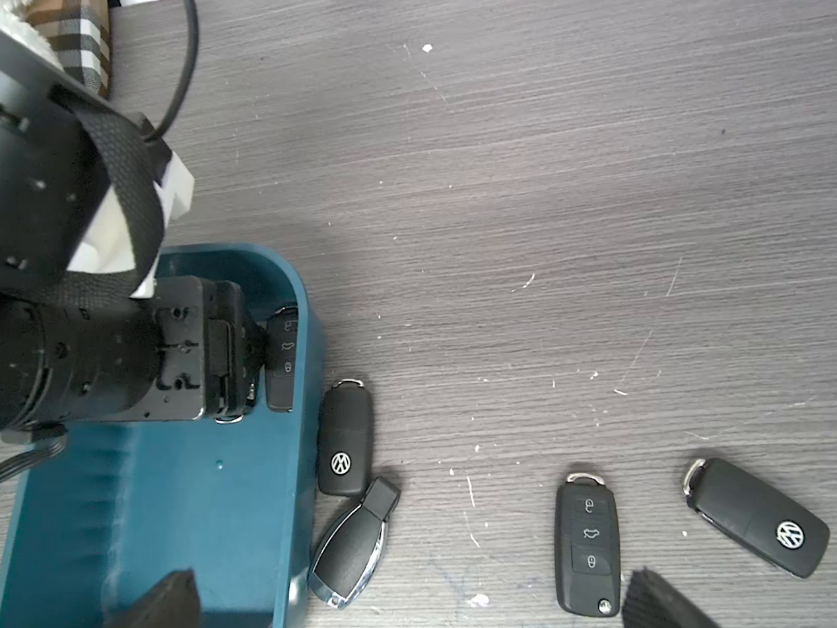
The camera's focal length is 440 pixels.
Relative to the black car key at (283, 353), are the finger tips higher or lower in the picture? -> lower
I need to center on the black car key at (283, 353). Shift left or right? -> left
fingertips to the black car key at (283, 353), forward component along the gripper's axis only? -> 19.7 centimetres
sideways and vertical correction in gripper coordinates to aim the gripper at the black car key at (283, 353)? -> left by 9.7 centimetres / down by 5.3 centimetres
